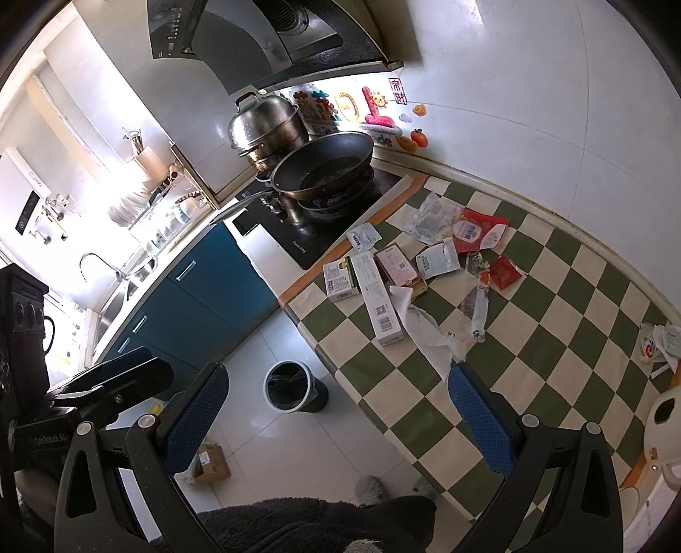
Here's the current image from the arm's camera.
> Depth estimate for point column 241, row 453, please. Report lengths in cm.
About 121.3 cm
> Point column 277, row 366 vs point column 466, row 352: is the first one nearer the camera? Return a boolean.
False
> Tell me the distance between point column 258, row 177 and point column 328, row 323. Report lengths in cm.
About 77.2 cm
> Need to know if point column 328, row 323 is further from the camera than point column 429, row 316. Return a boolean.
True
